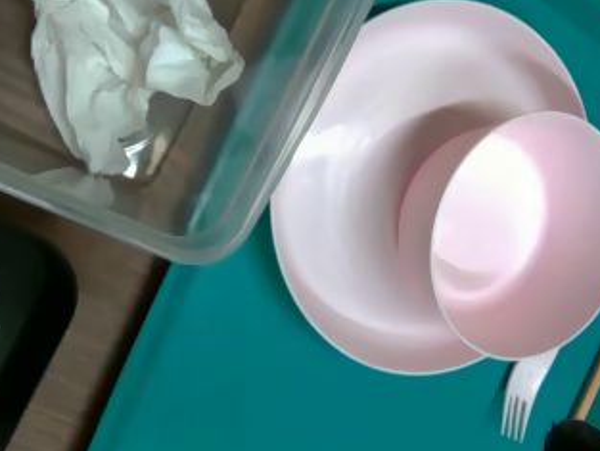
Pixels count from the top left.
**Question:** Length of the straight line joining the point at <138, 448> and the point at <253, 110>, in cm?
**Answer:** 17.6 centimeters

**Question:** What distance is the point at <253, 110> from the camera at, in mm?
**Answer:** 232 millimeters

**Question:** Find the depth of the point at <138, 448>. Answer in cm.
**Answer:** 29.7 centimeters

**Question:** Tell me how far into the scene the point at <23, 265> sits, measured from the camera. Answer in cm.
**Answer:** 26.0 centimeters

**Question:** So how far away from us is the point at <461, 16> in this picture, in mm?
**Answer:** 311 millimeters

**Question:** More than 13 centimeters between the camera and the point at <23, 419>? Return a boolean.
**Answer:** true

